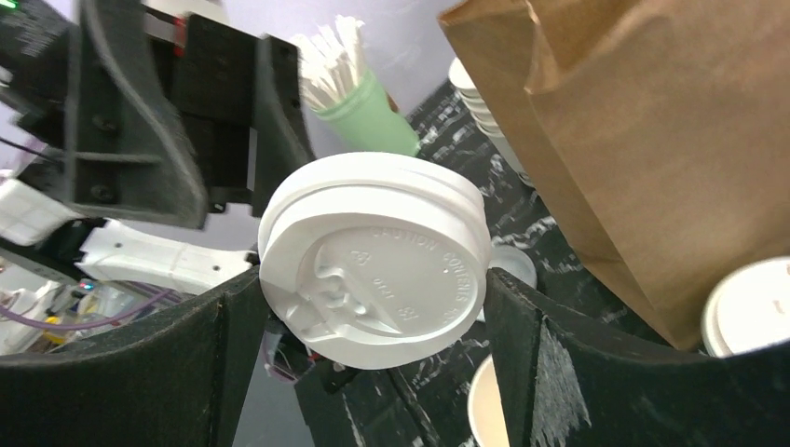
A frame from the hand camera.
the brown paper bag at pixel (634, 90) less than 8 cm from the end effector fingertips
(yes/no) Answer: No
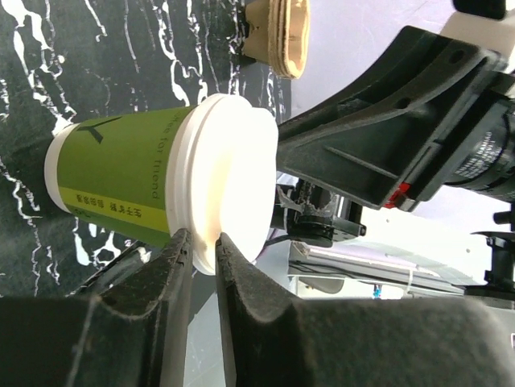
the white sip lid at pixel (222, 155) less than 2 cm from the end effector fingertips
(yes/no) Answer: No
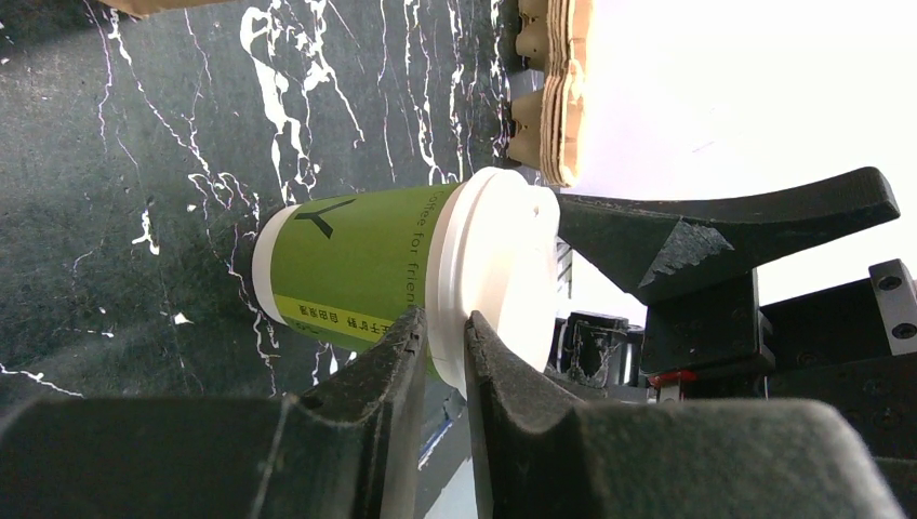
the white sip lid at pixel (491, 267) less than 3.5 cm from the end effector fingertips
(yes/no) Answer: Yes
